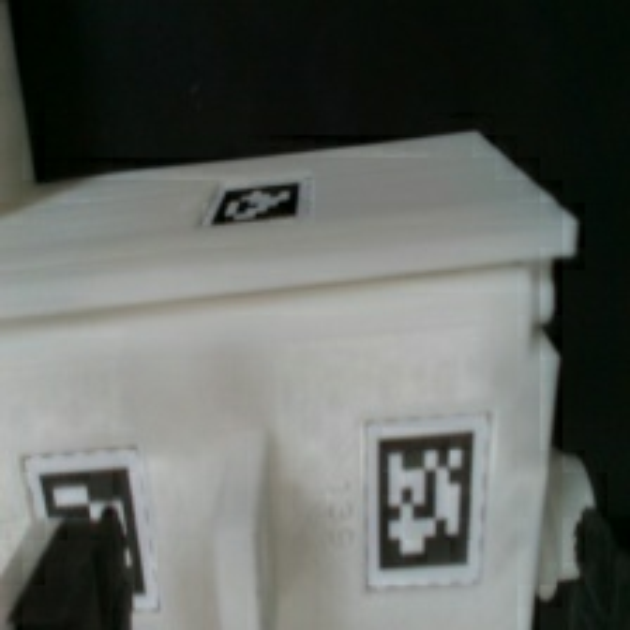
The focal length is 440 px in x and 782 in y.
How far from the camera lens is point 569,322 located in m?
0.142

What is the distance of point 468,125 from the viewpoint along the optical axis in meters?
0.128

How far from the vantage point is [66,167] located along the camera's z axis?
0.130m

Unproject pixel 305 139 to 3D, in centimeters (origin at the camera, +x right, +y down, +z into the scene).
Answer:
(-0.4, -2.8, 12.9)

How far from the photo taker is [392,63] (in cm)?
12.4

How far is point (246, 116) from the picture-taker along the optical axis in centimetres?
12.7

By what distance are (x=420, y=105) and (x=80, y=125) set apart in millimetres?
97

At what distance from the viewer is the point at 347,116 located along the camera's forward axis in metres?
0.127

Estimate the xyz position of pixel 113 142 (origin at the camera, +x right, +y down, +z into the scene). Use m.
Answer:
(-0.059, -0.027, 0.128)

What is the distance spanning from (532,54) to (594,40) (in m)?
0.017

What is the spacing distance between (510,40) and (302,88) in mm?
58

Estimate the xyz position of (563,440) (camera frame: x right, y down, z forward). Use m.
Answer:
(0.083, 0.025, 0.151)

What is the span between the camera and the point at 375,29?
4.79 inches

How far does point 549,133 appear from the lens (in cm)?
12.9

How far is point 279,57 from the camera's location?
0.406ft
